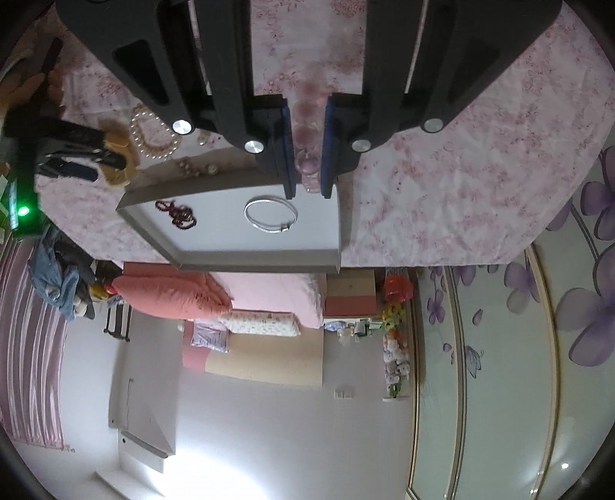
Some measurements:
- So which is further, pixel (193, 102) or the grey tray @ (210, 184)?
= grey tray @ (210, 184)
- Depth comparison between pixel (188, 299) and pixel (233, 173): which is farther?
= pixel (188, 299)
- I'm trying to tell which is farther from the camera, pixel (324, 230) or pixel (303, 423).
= pixel (303, 423)
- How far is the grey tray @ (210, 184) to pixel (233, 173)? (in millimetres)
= 29
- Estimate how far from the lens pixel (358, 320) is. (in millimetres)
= 1866
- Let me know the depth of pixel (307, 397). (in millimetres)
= 1843
